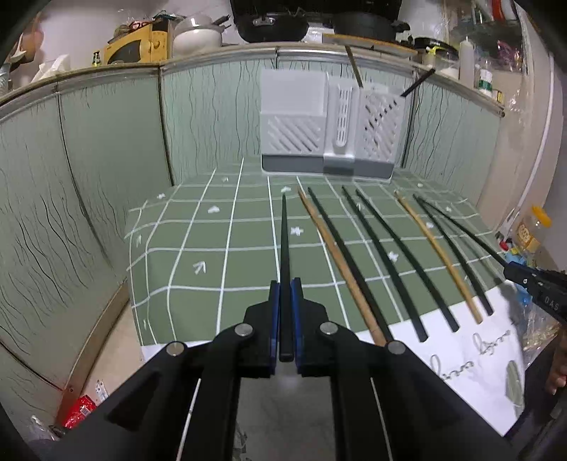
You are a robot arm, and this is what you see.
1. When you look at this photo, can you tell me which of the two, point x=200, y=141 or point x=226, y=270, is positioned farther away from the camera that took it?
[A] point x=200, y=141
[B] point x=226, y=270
A
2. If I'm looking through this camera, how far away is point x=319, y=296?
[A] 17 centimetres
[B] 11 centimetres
A
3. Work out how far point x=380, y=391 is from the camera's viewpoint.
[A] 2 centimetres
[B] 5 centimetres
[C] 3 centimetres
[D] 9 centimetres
B
